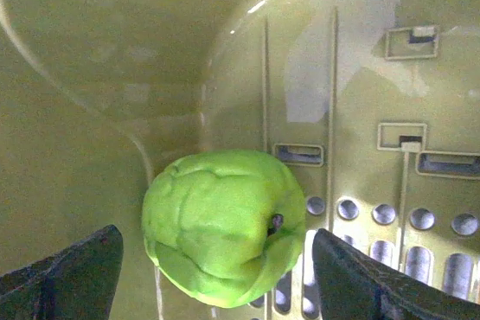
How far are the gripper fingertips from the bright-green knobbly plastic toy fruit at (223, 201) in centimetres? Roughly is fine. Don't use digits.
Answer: two centimetres
